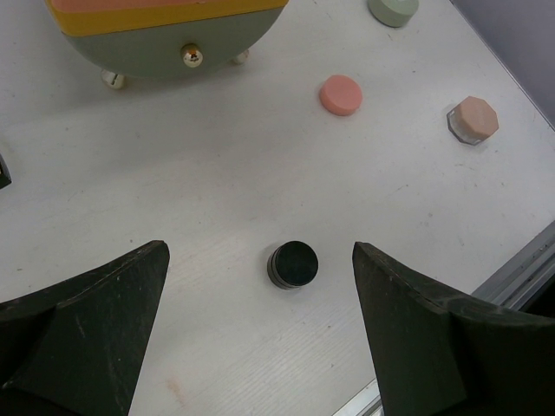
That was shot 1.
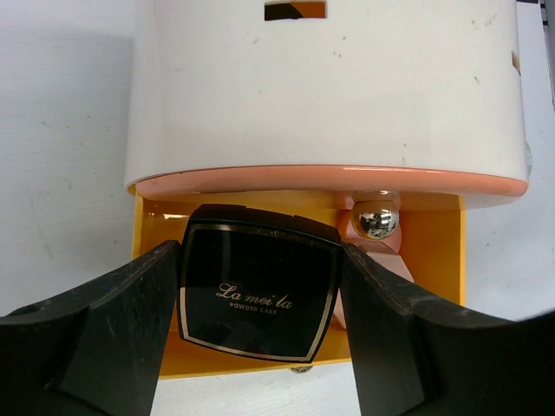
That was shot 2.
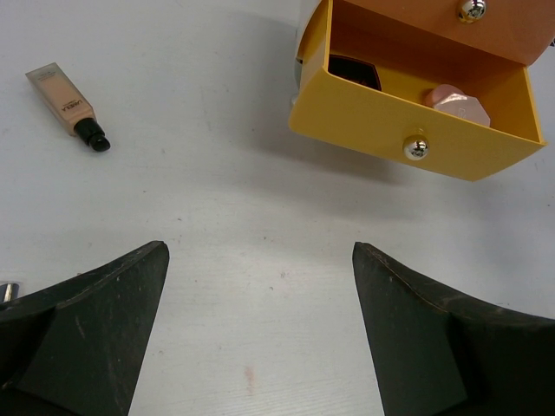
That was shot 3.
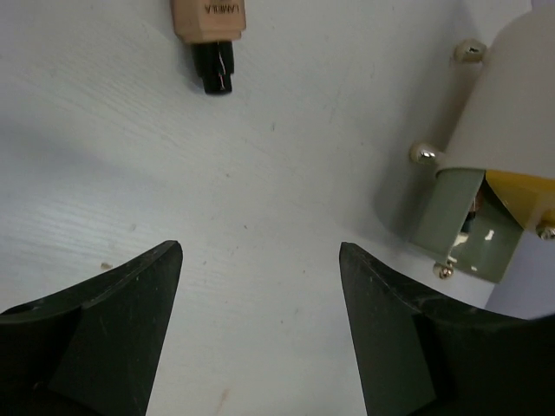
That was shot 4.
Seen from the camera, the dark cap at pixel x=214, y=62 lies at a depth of 19.6 centimeters.
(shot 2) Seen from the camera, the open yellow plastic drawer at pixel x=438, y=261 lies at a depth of 25.2 centimeters.
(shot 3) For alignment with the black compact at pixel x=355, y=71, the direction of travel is right.
